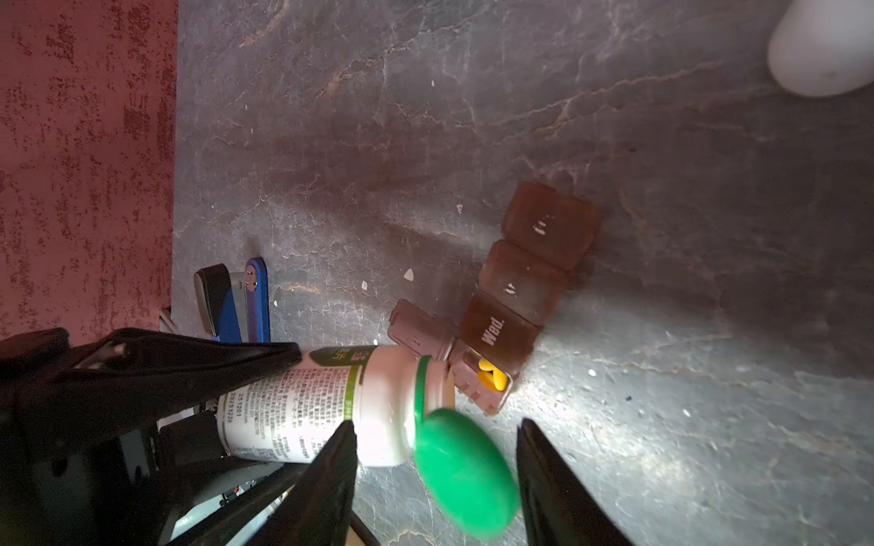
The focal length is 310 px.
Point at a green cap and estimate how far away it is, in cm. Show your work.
Position in the image: (465, 472)
Edges: (421, 478), (483, 430)
Apparent span = √((483 − 421)² + (478 − 430)²) = 78 px
Real span ≈ 2.8 cm
Distance from the camera = focal length × real span ÷ apparent span = 310 × 2.8 ÷ 78 = 11.1 cm
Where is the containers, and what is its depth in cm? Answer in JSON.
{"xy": [525, 283], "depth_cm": 15.0}
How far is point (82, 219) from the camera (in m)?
0.473
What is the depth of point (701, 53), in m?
0.126
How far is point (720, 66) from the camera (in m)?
0.122
